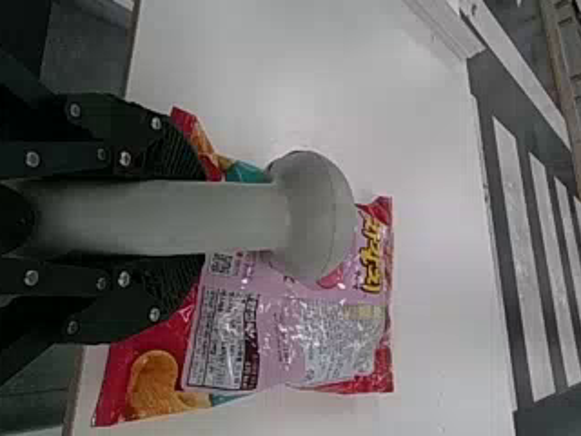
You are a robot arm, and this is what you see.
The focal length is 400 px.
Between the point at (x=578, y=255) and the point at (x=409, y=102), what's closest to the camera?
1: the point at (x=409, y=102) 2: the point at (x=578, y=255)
1

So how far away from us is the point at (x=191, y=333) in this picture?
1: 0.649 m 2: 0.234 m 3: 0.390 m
2

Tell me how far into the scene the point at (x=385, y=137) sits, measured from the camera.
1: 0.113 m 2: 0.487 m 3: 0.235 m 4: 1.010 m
2

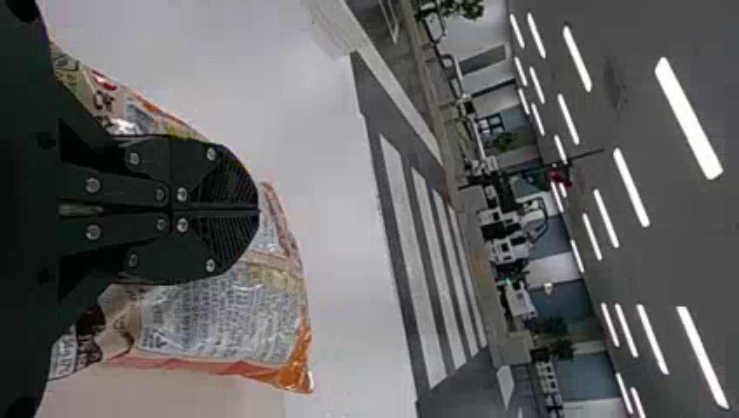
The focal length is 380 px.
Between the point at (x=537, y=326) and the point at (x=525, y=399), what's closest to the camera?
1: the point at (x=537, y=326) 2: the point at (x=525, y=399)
2

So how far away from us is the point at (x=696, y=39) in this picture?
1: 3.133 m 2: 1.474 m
1

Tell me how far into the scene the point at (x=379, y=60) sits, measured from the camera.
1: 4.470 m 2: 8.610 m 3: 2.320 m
1

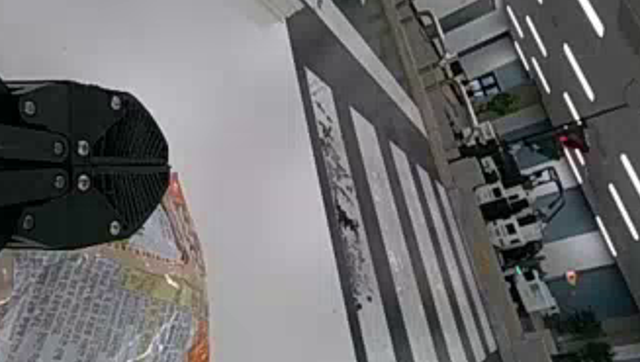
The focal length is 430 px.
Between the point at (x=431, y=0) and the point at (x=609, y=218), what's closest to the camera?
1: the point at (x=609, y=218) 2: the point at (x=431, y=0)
1

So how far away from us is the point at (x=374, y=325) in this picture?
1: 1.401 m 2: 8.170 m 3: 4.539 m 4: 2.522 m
4

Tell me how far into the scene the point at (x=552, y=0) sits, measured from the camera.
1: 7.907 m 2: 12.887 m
1

